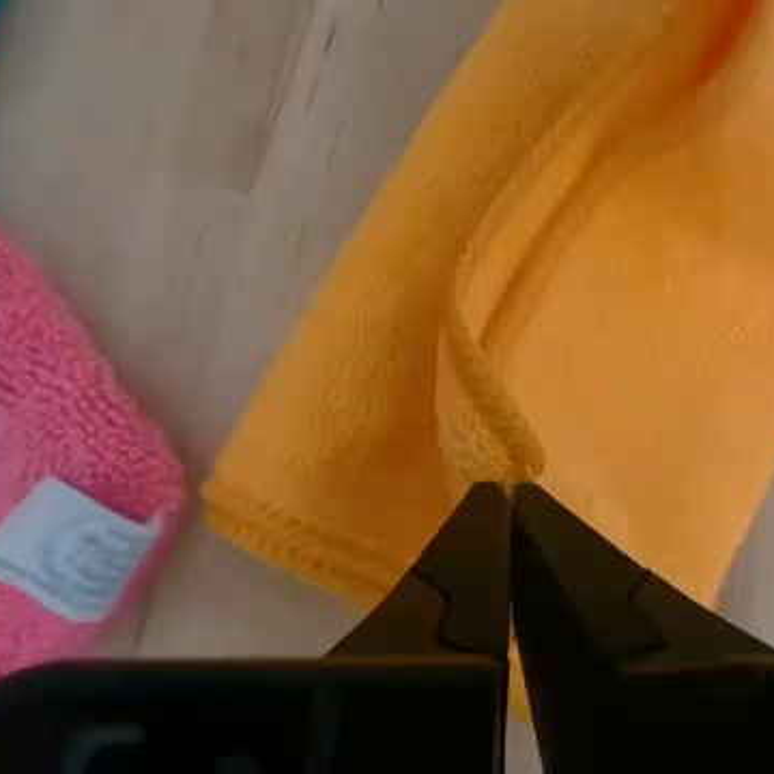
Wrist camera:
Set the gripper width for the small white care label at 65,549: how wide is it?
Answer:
I'd put it at 0.023m.
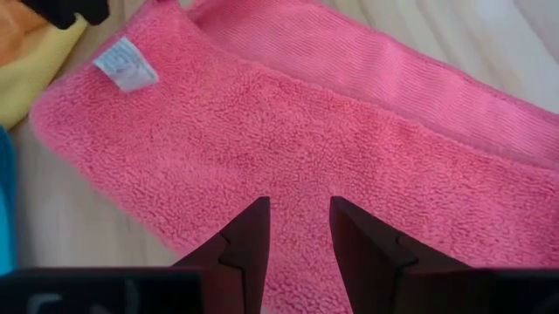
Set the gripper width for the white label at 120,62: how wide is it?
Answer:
I'd put it at 0.028m.
